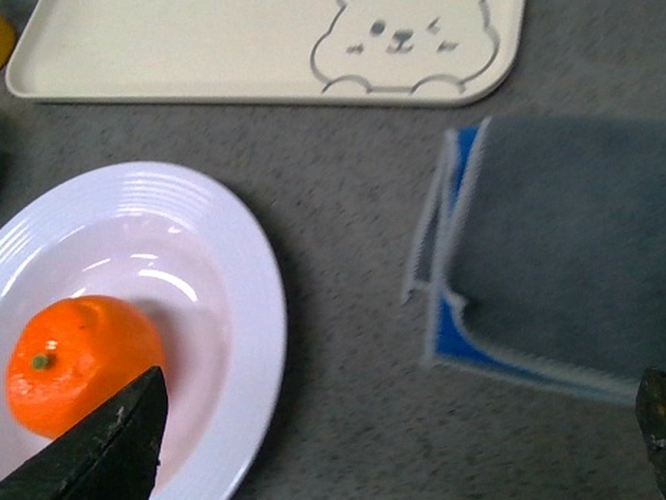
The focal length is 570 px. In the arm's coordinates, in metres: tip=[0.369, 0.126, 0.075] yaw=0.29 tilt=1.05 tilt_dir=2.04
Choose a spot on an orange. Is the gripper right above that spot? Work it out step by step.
Orange: at (83, 346)
Where the gripper would land: (474, 492)
Error right in the image: about -0.168 m
Error up in the image: about 0.059 m
Image right, in the arm's axes = (cos(yaw), sin(yaw)) = (cos(0.29), sin(0.29)) = (0.958, 0.286)
Image up, in the arm's axes = (-sin(yaw), cos(yaw)) = (-0.286, 0.958)
Move = error right * image right + error up * image up = -0.168 * (0.958, 0.286) + 0.059 * (-0.286, 0.958) = (-0.178, 0.008) m
Goal = tip + move = (0.369, 0.126) + (-0.178, 0.008) = (0.191, 0.134) m
Distance to move = sqrt((-0.178)^2 + 0.008^2) = 0.178 m
Lined up (within 0.02 m)? 0.178 >= 0.02, so no
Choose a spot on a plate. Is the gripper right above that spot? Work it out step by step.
Plate: at (154, 236)
Where the gripper would land: (474, 492)
Error right in the image: about -0.169 m
Error up in the image: about 0.139 m
Image right, in the arm's axes = (cos(yaw), sin(yaw)) = (cos(0.29), sin(0.29)) = (0.958, 0.286)
Image up, in the arm's axes = (-sin(yaw), cos(yaw)) = (-0.286, 0.958)
Move = error right * image right + error up * image up = -0.169 * (0.958, 0.286) + 0.139 * (-0.286, 0.958) = (-0.202, 0.085) m
Goal = tip + move = (0.369, 0.126) + (-0.202, 0.085) = (0.167, 0.211) m
Distance to move = sqrt((-0.202)^2 + 0.085^2) = 0.219 m
Lined up (within 0.02 m)? 0.219 >= 0.02, so no
